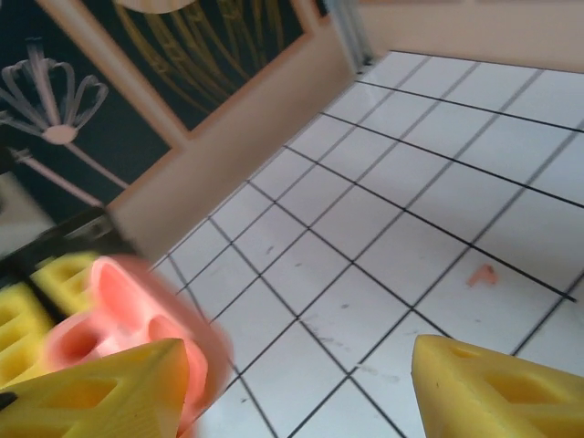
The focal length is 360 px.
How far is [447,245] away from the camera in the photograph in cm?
42.2

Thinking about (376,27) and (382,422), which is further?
(376,27)

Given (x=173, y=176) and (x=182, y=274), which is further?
(x=173, y=176)

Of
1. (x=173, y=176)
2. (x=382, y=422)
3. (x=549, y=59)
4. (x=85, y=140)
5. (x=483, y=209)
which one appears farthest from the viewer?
(x=173, y=176)

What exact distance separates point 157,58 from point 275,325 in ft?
1.54

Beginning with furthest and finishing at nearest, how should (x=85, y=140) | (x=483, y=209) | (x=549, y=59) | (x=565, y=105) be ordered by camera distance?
(x=85, y=140), (x=549, y=59), (x=565, y=105), (x=483, y=209)

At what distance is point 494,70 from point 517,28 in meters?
0.06

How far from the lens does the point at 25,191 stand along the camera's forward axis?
565 mm

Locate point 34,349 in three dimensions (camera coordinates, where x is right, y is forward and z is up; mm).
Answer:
(-85, 117, -42)

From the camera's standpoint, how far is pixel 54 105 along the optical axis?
542mm

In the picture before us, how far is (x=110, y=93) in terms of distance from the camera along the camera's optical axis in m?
0.58

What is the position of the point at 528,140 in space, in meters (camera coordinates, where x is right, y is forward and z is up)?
(0.303, 0.456, 0.105)

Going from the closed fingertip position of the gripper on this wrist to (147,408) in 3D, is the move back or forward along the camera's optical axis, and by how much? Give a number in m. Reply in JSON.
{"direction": "back", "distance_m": 0.022}

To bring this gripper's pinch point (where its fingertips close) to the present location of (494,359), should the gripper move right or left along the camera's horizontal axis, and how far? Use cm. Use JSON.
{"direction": "right", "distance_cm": 4.0}

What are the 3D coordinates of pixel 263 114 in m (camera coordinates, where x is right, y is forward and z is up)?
(-0.058, 0.737, 0.221)

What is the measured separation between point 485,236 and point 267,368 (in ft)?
0.97

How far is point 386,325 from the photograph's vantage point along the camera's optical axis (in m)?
0.40

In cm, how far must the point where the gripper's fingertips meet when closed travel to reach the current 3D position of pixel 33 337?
9.3

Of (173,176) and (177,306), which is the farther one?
(173,176)

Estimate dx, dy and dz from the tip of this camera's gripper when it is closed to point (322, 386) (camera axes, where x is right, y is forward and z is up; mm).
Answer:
(31, 297, -143)

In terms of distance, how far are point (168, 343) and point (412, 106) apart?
60.9 cm

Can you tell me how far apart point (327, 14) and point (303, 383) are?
2.256 feet

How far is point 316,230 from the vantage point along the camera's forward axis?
1.743 ft

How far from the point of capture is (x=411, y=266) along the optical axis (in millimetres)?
428

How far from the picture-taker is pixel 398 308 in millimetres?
404

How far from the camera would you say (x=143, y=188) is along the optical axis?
66.6cm

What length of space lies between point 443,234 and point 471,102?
0.24 meters
